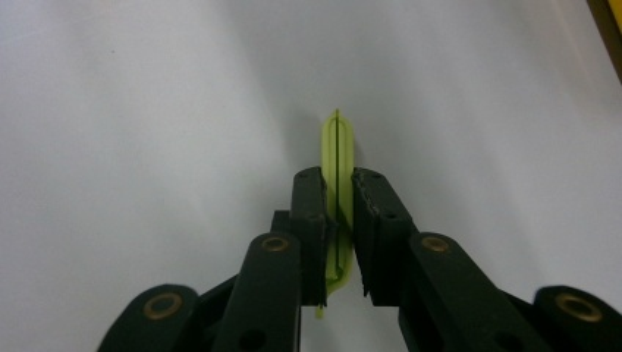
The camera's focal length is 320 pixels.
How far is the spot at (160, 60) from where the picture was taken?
The spot at (160, 60) sits about 11.2 cm away.

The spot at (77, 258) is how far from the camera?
I'd estimate 10.6 cm.

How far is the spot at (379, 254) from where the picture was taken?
Estimated at 7.4 cm.

